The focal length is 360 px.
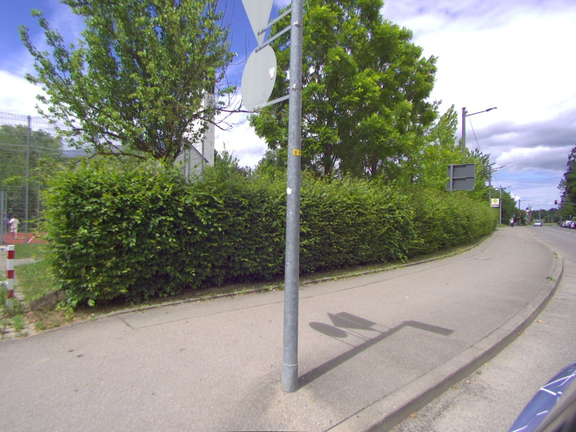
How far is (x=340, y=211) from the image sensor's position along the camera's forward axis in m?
8.40

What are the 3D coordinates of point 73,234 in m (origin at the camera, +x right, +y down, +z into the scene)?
(-2.77, 0.23, 4.45)

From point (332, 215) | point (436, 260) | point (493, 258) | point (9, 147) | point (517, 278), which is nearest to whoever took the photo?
point (332, 215)

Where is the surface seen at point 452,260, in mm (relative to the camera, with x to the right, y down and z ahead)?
(4916, 1289, 11101)

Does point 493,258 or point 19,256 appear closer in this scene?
point 19,256

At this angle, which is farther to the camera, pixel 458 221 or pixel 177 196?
pixel 458 221

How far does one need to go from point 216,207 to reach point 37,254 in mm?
2552

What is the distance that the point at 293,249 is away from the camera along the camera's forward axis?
709 cm

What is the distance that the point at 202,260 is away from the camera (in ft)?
19.0

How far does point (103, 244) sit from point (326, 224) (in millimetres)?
4561

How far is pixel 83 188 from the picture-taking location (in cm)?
461

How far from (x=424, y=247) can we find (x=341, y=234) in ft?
16.4

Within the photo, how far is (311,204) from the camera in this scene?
7.46 metres

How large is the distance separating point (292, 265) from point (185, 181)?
2.63m

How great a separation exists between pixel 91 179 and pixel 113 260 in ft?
3.62

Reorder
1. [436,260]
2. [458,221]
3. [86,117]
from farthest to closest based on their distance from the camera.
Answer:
[458,221] → [436,260] → [86,117]

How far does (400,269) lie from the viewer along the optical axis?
353 inches

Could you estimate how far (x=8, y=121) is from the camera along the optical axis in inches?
546

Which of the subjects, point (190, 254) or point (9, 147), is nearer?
point (190, 254)

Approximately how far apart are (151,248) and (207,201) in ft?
3.96

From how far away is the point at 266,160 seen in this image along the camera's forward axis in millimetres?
11600

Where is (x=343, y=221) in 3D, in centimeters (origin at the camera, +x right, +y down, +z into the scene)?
(124, 12, 810)

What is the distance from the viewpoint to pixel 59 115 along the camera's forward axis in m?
6.69
